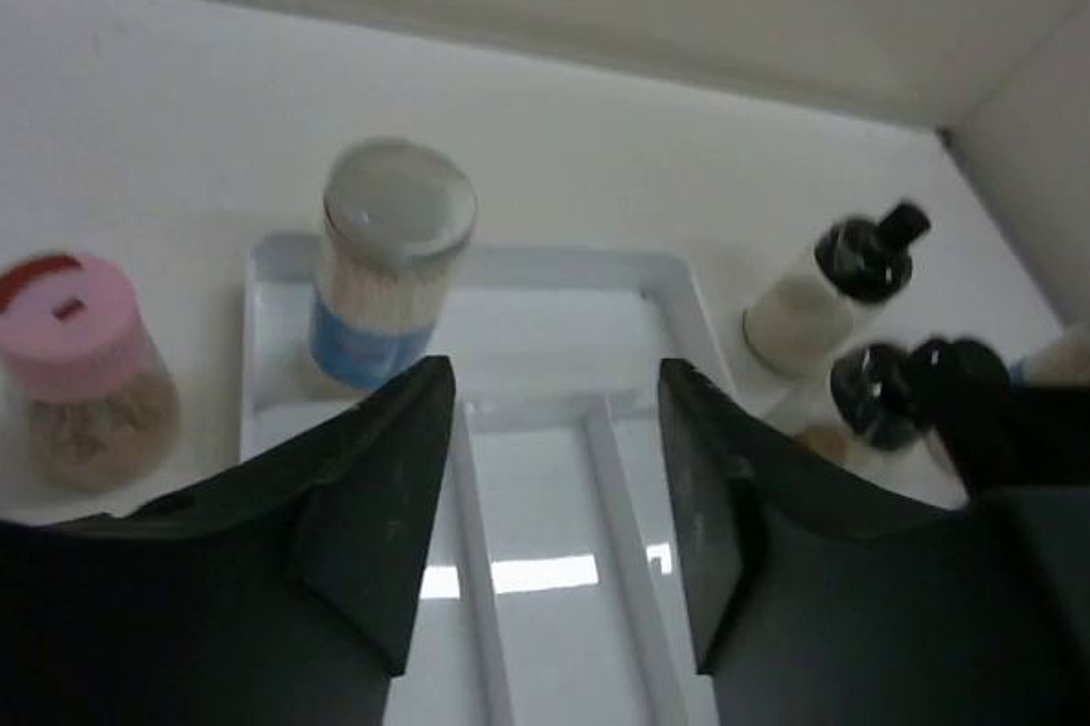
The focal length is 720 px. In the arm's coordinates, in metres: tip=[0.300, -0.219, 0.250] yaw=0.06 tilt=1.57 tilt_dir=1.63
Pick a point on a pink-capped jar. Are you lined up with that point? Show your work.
Pink-capped jar: at (96, 399)
Where the gripper would land if lowered straight down: (373, 643)
Error right in the image: about -0.126 m
Error up in the image: about 0.058 m
Image right, in the arm's axes = (cos(yaw), sin(yaw)) = (cos(0.06), sin(0.06)) = (0.998, 0.060)
Image up, in the arm's axes = (-sin(yaw), cos(yaw)) = (-0.060, 0.998)
Move = error right * image right + error up * image up = -0.126 * (0.998, 0.060) + 0.058 * (-0.060, 0.998) = (-0.129, 0.050) m
Target = tip + move = (0.300, -0.219) + (-0.129, 0.050) = (0.171, -0.169) m
Distance to move = sqrt((-0.129)^2 + 0.050^2) = 0.138 m
Lined up (within 0.02 m)? 0.138 >= 0.02, so no
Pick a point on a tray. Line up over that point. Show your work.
Tray: at (554, 607)
Where the gripper would land if lowered straight down: (373, 643)
Error right in the image: about 0.086 m
Error up in the image: about 0.024 m
Image right, in the arm's axes = (cos(yaw), sin(yaw)) = (cos(0.06), sin(0.06)) = (0.998, 0.060)
Image up, in the arm's axes = (-sin(yaw), cos(yaw)) = (-0.060, 0.998)
Move = error right * image right + error up * image up = 0.086 * (0.998, 0.060) + 0.024 * (-0.060, 0.998) = (0.084, 0.029) m
Target = tip + move = (0.300, -0.219) + (0.084, 0.029) = (0.384, -0.190) m
Distance to move = sqrt(0.084^2 + 0.029^2) = 0.089 m
Already lined up (within 0.02 m)? 0.089 >= 0.02, so no
